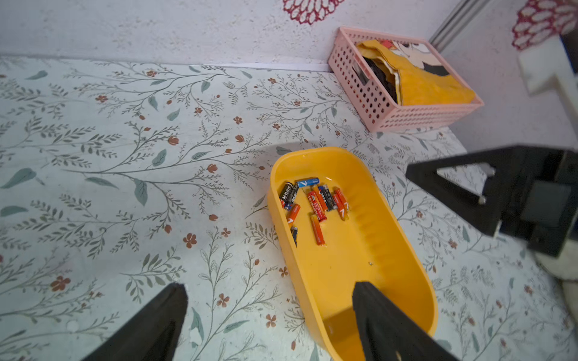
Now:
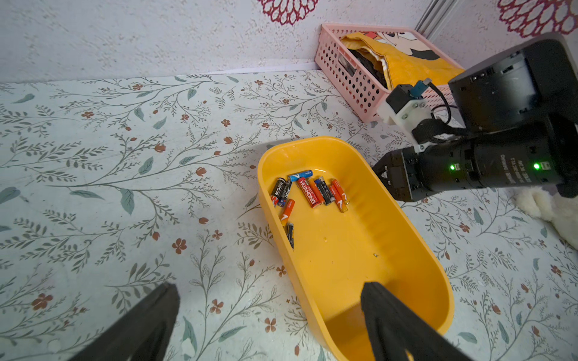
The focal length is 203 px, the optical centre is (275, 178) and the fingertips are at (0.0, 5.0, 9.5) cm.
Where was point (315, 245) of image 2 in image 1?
[316, 250]
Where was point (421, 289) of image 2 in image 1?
[408, 298]
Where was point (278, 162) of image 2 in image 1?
[288, 168]
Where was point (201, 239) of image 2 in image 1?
[210, 235]
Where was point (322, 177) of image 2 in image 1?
[326, 185]
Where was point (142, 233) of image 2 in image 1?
[154, 225]
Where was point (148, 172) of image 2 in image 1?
[161, 164]
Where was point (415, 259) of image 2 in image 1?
[406, 270]
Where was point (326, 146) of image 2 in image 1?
[335, 157]
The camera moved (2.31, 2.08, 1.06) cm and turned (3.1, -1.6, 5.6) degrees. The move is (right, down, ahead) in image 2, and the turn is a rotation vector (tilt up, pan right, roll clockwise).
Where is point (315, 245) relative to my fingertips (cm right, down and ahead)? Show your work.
Same point in image 1: (316, 250)
Lens distortion: small
With the camera's turn undone = (316, 250) rotated by (-3.1, 1.6, -5.6) degrees = (330, 258)
Parallax in x = 330 - 315 = 15 px
Pixels from centre = 330 - 275 = 55 px
Depth = (focal length · move right - pixels from centre · move ahead) / parallax = (203 · 2.31 - 55 · 1.06) / 15 = (468.93 - 58.3) / 15 = 410.63 / 15 = 27.4 cm
Right of the camera ≈ 5.4 cm
Down from the camera ≈ 8.6 cm
Offset = (right, down, depth) - fingertips = (5.4, 8.6, 27.4) - (0.0, 5.0, 9.5) = (5.4, 3.6, 17.9) cm
Between the fingers? no
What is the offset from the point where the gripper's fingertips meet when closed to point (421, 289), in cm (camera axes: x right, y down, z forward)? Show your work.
Same point in image 1: (408, 298)
Lens distortion: small, but non-square pixels can throw off triangulation
Depth by eye ≈ 23.3 cm
Right of the camera ≈ 16.9 cm
Down from the camera ≈ 12.0 cm
Offset = (right, down, depth) - fingertips = (16.9, 12.0, 23.3) - (0.0, 5.0, 9.5) = (16.9, 7.0, 13.8) cm
Between the fingers? no
